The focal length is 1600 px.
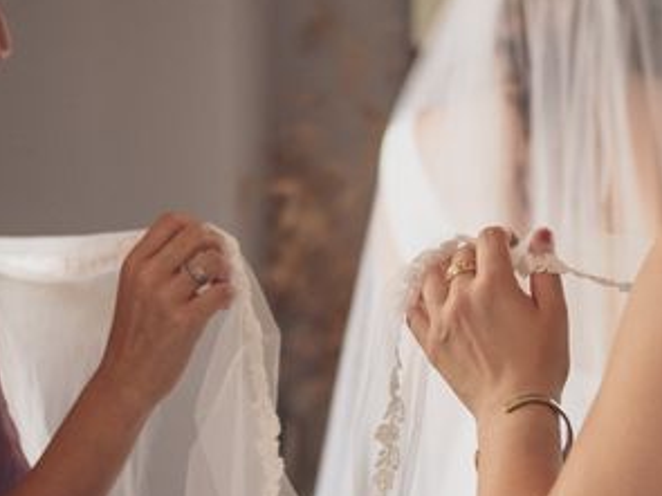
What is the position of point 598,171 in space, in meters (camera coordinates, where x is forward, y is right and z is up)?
(2.35, 0.39, 0.11)

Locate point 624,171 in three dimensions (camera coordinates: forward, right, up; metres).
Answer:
(2.34, 0.43, 0.11)

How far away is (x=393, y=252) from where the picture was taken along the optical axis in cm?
248

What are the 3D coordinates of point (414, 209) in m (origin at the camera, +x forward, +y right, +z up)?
(2.48, 0.13, 0.06)

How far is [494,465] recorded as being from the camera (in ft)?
3.62

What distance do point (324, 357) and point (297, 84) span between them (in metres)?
0.90

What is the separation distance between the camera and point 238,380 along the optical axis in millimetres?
1604

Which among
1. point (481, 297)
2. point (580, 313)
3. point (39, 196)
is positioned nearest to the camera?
point (481, 297)

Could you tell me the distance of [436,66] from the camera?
2705mm

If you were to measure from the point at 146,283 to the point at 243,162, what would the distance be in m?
3.03

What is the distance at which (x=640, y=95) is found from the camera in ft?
7.87

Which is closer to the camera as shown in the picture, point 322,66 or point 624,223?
point 624,223

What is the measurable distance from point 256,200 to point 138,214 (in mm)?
409

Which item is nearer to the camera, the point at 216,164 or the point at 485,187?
the point at 485,187

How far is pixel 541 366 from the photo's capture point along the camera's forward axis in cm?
118

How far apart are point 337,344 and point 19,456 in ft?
9.22

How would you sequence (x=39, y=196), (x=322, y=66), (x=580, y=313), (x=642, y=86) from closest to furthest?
1. (x=580, y=313)
2. (x=642, y=86)
3. (x=39, y=196)
4. (x=322, y=66)

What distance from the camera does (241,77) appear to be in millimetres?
4446

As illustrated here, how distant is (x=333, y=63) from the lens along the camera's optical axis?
4729 mm

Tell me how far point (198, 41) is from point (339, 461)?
1.93 metres

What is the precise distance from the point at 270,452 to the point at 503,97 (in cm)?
110

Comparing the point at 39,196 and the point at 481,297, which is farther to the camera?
the point at 39,196

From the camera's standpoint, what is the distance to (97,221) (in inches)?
160
